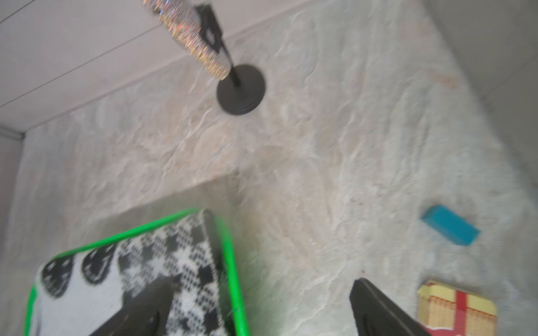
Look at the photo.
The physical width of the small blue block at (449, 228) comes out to 3 centimeters.
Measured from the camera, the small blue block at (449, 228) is 26 centimeters away.
